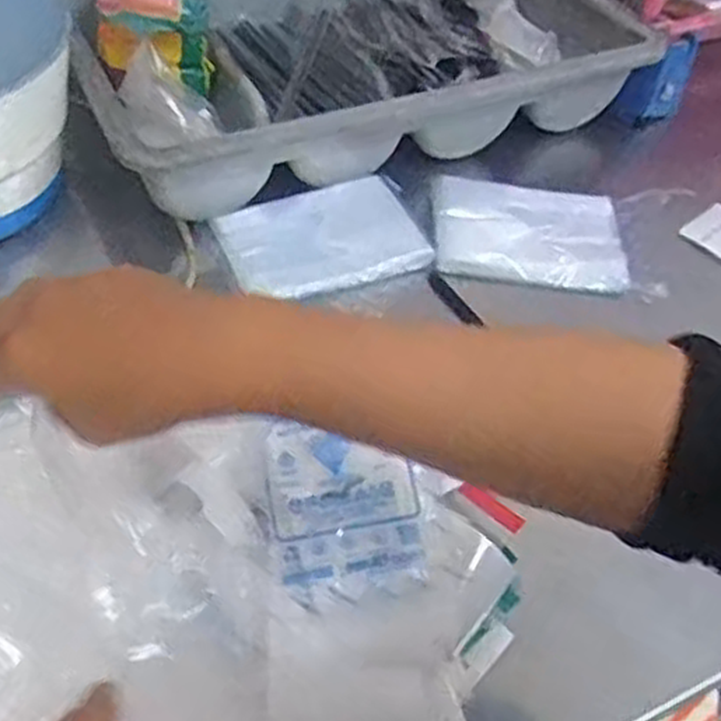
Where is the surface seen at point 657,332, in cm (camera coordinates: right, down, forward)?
(23.4, -2.4, 73.5)

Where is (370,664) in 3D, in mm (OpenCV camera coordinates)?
(4, 155, 474)

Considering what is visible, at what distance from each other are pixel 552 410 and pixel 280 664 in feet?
0.67

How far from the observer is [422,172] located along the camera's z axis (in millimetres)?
751

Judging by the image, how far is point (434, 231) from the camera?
72.5cm

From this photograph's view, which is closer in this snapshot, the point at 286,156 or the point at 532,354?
the point at 532,354

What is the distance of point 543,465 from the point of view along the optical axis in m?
0.36

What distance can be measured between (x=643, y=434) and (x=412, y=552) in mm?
176

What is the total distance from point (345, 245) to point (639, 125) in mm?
378

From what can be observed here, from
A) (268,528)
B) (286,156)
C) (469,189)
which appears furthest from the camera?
(469,189)

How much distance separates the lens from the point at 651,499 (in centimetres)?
36.5

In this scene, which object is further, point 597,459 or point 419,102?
point 419,102

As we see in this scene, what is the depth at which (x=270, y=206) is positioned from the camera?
70.6 cm

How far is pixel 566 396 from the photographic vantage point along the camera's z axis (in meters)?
0.36

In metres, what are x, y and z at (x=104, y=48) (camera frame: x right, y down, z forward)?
(-0.207, -0.253, 0.693)

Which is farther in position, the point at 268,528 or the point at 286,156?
the point at 286,156

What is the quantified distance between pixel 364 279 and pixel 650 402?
14.09 inches

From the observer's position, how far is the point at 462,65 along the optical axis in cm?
74.7

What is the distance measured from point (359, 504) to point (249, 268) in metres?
0.25

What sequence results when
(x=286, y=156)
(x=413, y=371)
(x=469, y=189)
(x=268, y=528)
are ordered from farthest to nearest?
(x=469, y=189) > (x=286, y=156) > (x=268, y=528) > (x=413, y=371)

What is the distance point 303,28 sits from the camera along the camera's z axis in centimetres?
78.5

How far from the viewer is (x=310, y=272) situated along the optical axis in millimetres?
685

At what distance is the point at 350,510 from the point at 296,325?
175 mm
